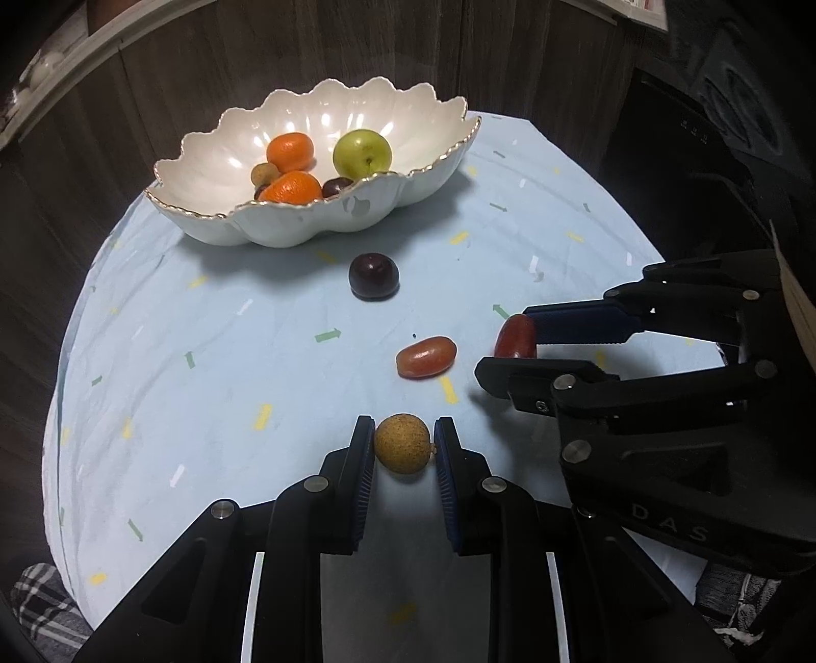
- If the only one of the small tan round fruit near (403, 444) and the dark plum left unmoved is the one nearest the lens, is the dark plum left unmoved?
= no
- Rebuilding this photo as paper cutout layers, should the small tan round fruit near (403, 444) be placed behind the dark plum?
= no
